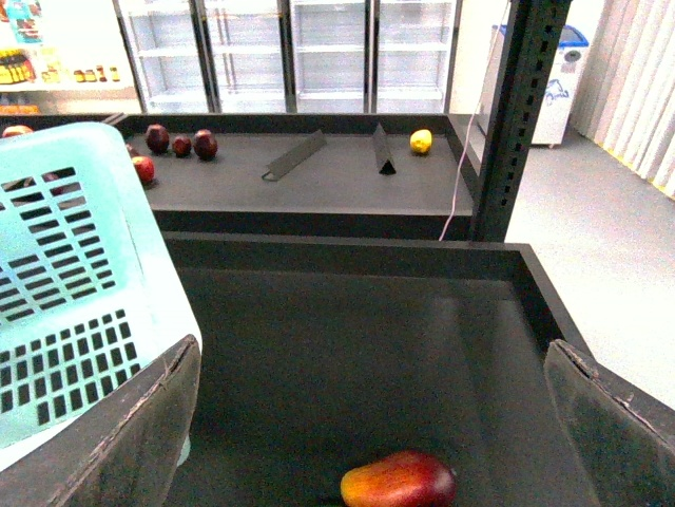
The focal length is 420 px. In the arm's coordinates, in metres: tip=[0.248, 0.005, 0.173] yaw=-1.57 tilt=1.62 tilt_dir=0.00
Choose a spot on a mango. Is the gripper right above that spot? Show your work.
Mango: pixel (399, 481)
Spot straight below the gripper: below the image
Offset right in the image ≈ 0.048 m
Offset up in the image ≈ 0.204 m
Image right, in the arm's axes = (cos(yaw), sin(yaw)) = (cos(-1.57), sin(-1.57)) = (0.001, -1.000)
Image up, in the arm's axes = (-sin(yaw), cos(yaw)) = (1.000, 0.001)
Move = offset right × image right + offset up × image up = 0.048 × (0.001, -1.000) + 0.204 × (1.000, 0.001) = (0.204, -0.048) m
Target = tip + move = (0.248, 0.005) + (0.204, -0.048) = (0.452, -0.043) m
Distance to move = √(0.204² + (-0.048)²) = 0.210 m
Lined up (within 0.02 m)? 0.210 ≥ 0.02, so no
